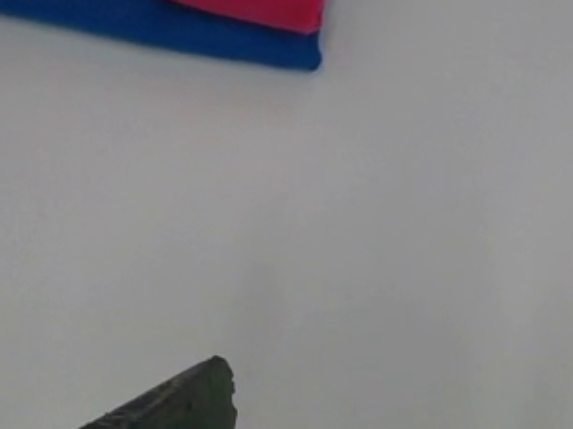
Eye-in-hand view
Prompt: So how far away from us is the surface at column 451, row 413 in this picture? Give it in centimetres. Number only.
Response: 34.8

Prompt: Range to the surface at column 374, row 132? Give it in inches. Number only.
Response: 15.9

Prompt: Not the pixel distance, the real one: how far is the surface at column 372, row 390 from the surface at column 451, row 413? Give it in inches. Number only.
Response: 1.4

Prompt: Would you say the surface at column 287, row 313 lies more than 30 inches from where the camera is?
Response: no

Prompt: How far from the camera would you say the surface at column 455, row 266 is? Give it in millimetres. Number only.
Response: 377

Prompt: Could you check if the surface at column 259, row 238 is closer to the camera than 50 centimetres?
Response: yes

